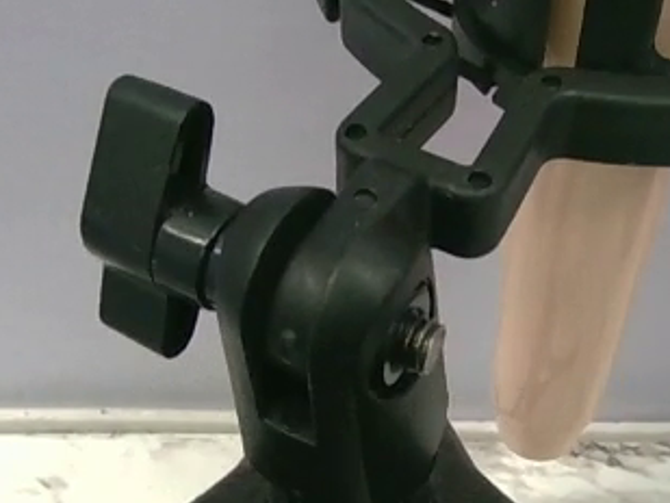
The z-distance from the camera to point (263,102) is 24.0 centimetres.
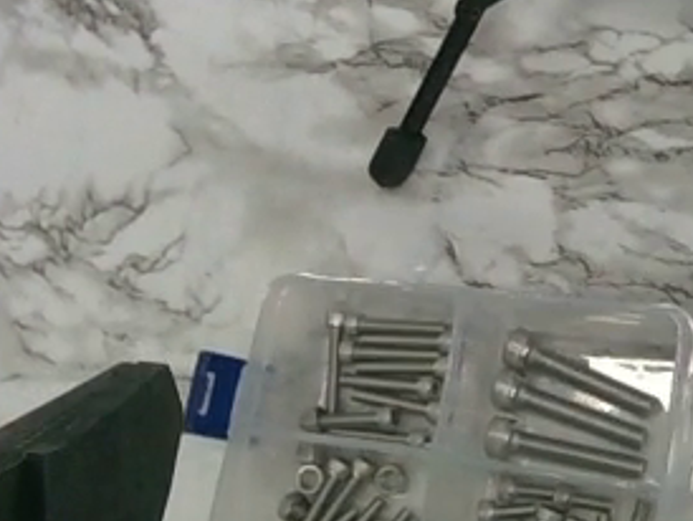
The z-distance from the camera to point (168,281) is 38.5 centimetres.
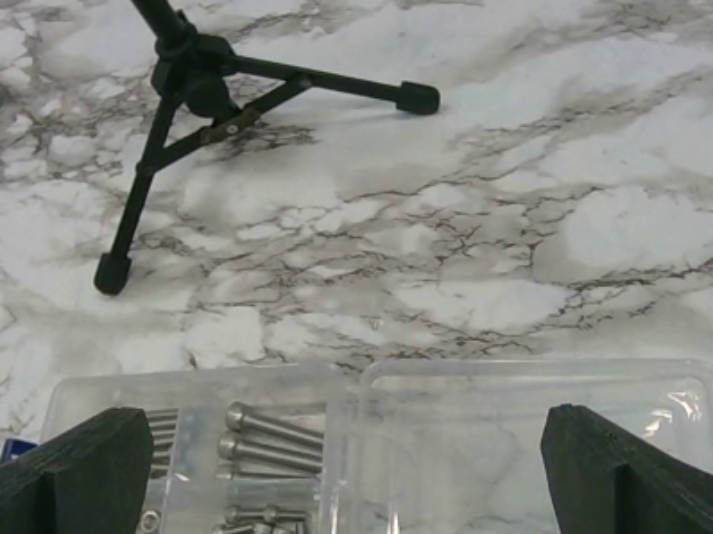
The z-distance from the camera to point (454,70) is 38.5 centimetres.
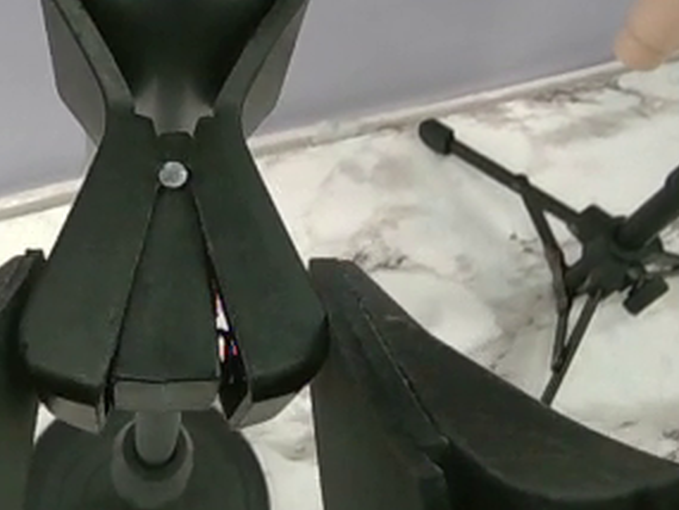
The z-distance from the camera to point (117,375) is 12.0 centimetres.
